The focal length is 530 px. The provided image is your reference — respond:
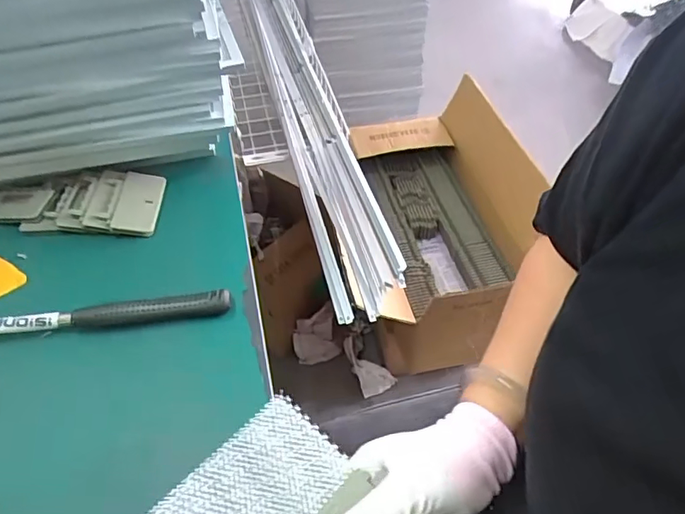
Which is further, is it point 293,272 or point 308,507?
point 293,272

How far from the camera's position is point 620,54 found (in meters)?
2.053

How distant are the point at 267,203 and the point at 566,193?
1.024 m

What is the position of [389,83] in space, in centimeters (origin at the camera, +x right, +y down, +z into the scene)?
(15.1, -55.4, 169.5)

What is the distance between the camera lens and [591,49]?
2.159 metres

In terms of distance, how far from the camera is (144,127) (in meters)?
0.523

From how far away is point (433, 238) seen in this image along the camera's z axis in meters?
1.202

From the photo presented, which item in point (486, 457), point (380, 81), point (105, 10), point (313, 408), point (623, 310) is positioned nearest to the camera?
point (623, 310)

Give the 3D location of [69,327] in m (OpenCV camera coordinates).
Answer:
(-0.234, 0.061, 0.457)

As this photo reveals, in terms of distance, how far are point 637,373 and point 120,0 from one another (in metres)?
0.450

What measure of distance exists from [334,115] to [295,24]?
450 millimetres

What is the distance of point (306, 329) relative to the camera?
48.89 inches

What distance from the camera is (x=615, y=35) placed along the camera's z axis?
2.111 meters

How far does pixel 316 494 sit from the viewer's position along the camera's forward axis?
36.8 cm

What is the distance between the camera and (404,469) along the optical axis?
14.14 inches

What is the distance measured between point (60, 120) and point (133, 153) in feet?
0.243

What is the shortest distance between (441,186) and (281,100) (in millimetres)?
466

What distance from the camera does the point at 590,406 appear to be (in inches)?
9.68

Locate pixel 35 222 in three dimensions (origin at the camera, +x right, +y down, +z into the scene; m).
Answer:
(-0.312, -0.035, 0.542)

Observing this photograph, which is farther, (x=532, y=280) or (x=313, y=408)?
(x=313, y=408)

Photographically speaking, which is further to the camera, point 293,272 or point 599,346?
point 293,272

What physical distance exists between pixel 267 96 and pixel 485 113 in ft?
1.768

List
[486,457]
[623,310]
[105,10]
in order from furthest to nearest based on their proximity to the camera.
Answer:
[105,10] > [486,457] > [623,310]
